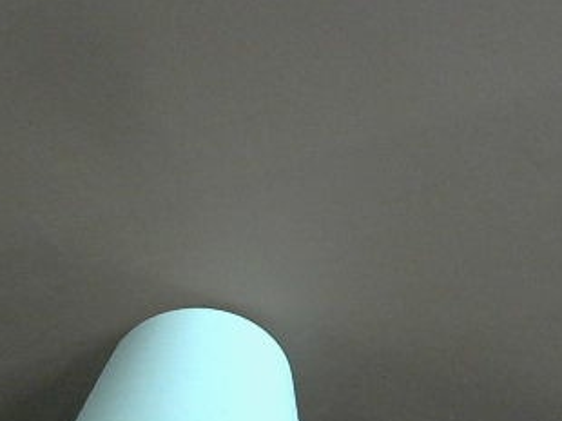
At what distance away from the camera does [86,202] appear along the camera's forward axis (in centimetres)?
24.5

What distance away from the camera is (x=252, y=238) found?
0.249m

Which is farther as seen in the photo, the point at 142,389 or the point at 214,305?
the point at 214,305

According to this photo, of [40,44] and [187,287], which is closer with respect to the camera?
[40,44]

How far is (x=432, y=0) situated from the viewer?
210 millimetres

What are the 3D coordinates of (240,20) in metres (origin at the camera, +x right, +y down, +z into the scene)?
(-0.010, -0.048, 0.216)

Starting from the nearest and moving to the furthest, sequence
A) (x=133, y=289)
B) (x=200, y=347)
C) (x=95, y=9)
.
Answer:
(x=95, y=9), (x=200, y=347), (x=133, y=289)

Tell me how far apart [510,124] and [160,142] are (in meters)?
0.096

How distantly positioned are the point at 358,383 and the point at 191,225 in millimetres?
79

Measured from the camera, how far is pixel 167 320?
257mm

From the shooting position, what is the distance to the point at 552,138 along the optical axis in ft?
0.750

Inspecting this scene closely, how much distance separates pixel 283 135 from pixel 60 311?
0.303ft

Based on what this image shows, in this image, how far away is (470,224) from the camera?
244 millimetres

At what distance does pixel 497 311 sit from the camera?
0.852 feet

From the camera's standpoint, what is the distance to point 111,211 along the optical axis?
24.6 centimetres

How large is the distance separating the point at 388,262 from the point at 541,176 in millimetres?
51

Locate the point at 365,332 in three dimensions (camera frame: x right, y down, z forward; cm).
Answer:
(2.7, 3.9, 26.6)

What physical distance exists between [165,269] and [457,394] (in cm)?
10.6

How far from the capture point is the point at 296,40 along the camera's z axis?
21.7 cm

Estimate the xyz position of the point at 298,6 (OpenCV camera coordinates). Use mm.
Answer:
(4, -52, 213)

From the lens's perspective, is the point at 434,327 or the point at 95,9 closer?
the point at 95,9

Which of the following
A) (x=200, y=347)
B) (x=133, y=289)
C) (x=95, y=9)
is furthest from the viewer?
(x=133, y=289)

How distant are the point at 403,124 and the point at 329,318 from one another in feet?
0.229
